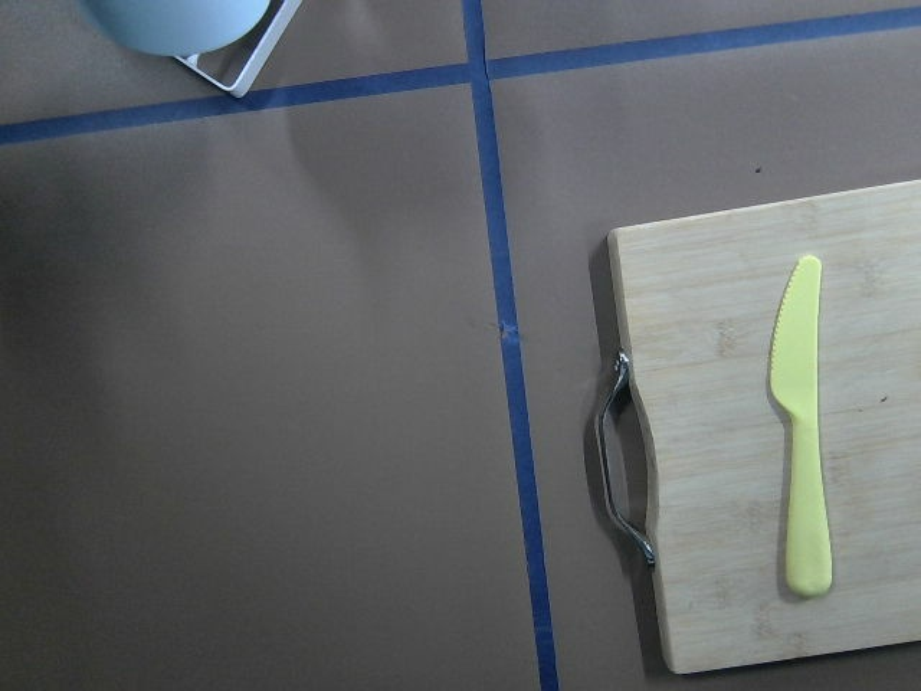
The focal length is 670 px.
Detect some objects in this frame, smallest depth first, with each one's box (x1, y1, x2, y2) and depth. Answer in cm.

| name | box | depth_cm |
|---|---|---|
| wooden cutting board | [609, 181, 921, 674] | 33.1 |
| yellow-green plastic knife | [770, 255, 832, 597] | 33.2 |

